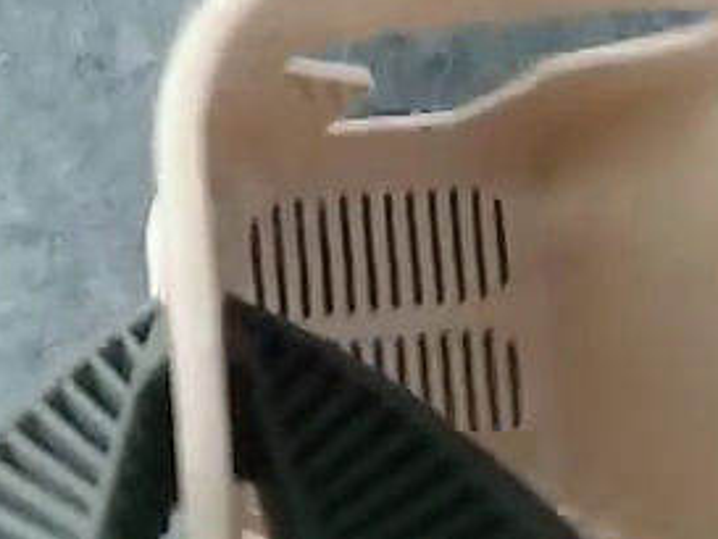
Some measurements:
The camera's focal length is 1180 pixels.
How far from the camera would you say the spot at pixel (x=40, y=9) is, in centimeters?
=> Its depth is about 25.8 centimeters.
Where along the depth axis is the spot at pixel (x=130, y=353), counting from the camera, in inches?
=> Roughly 4.8 inches from the viewpoint.
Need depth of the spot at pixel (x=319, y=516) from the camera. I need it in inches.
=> Somewhere near 3.9 inches.
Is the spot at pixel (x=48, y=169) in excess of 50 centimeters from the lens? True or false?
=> False.
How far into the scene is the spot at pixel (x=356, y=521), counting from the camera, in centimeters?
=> Approximately 9.8 centimeters.
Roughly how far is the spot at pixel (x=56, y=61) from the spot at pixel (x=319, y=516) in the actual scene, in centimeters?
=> 18.3 centimeters or so.
